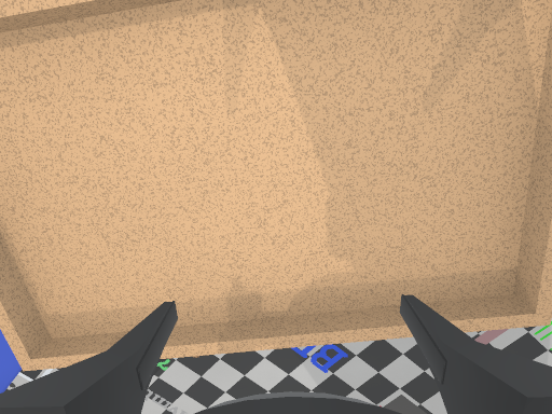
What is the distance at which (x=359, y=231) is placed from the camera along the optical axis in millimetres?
149

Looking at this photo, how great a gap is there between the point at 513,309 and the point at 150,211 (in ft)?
0.605

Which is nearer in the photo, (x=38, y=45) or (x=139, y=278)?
(x=38, y=45)

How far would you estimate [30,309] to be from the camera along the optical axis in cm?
16.7

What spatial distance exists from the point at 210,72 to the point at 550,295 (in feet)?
0.602

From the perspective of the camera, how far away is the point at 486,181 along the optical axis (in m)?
0.139

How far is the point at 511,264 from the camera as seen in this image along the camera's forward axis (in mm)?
153

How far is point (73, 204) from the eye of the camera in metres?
0.149

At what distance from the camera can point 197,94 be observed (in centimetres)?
13.0

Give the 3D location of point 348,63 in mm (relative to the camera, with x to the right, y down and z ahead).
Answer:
(30, -59, 125)

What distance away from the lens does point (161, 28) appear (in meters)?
0.122

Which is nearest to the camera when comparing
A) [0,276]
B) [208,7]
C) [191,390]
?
[208,7]

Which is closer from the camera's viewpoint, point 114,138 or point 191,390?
point 114,138

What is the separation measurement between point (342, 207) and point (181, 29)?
0.103m

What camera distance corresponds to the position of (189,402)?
19.6 cm

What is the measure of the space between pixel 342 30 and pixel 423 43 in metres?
0.033

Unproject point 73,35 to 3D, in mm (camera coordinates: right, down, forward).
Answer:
(-83, -70, 124)
